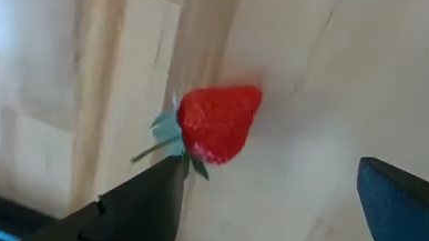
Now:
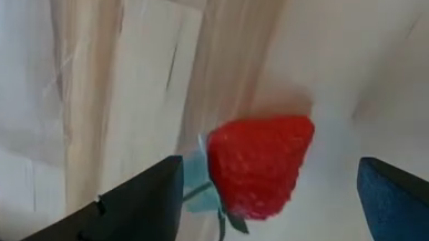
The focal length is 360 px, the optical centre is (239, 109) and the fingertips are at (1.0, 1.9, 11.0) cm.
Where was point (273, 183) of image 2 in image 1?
[227, 133]
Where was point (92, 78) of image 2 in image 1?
[101, 55]
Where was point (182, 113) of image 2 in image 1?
[166, 84]
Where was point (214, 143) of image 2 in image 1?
[183, 105]
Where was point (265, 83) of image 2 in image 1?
[227, 61]
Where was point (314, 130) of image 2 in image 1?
[261, 97]
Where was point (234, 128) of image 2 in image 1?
[200, 93]
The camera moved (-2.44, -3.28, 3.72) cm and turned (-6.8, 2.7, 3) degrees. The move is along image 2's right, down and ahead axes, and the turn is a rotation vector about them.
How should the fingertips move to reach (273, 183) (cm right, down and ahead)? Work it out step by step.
In image 1: (227, 133)
Lens distortion: small
With the camera's turn undone = (227, 133) rotated by (6.8, -2.7, -3) degrees = (210, 91)
Shift in y = 91 - 183 = -92 px
Pixels from centre = 91 - 109 = -18 px
Depth = (focal length * move down - pixels from centre * move ahead) / shift = (360 * (-3.28) - (-18) * 3.72) / (-92) = (-1180.8 - (-66.96)) / (-92) = -1113.84 / (-92) = 12.1 cm
Right of the camera = (x - centre x) * depth / focal length = (273 - 239) * 12.1 / 360 = 1.1 cm
Down from the camera = (y - centre y) * depth / focal length = (183 - 109) * 12.1 / 360 = 2.5 cm
Offset = (right, down, depth) - fingertips = (1.1, 2.5, 12.1) - (1.0, 1.9, 11.0) = (0.1, 0.6, 1.1) cm
Between the fingers? maybe
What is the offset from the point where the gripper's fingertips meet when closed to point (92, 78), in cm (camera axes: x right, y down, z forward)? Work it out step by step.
In image 1: (101, 55)
Lens distortion: small
With the camera's turn undone = (101, 55) rotated by (6.8, -2.7, -3) degrees = (74, 17)
Shift in y = 17 - 78 = -61 px
Pixels from centre = 17 - 109 = -92 px
Depth = (focal length * move down - pixels from centre * move ahead) / shift = (360 * (-3.28) - (-92) * 3.72) / (-61) = (-1180.8 - (-342.24)) / (-61) = -838.56 / (-61) = 13.7 cm
Right of the camera = (x - centre x) * depth / focal length = (92 - 239) * 13.7 / 360 = -5.6 cm
Down from the camera = (y - centre y) * depth / focal length = (78 - 109) * 13.7 / 360 = -1.2 cm
Offset = (right, down, depth) - fingertips = (-5.6, -1.2, 13.7) - (1.0, 1.9, 11.0) = (-6.6, -3.1, 2.7) cm
Between the fingers? no
